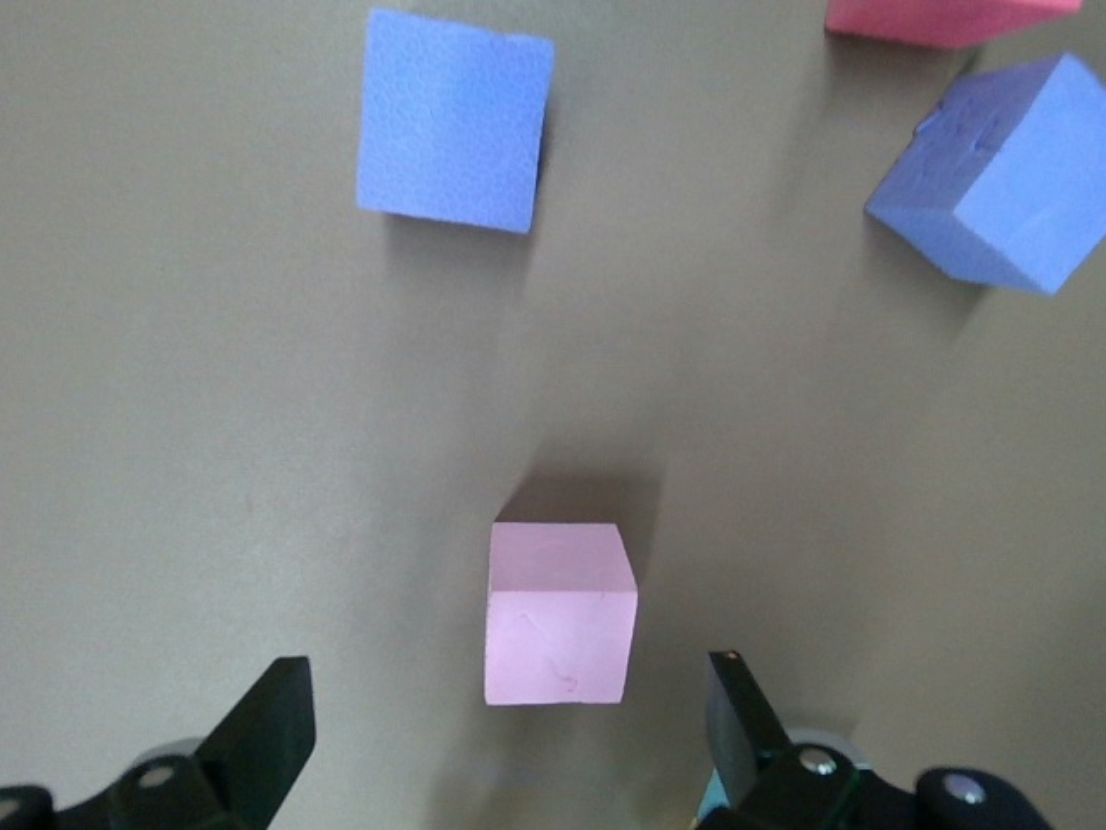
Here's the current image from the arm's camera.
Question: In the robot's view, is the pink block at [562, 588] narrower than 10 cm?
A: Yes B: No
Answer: A

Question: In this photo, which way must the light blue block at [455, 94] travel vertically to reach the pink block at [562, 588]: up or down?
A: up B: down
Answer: B

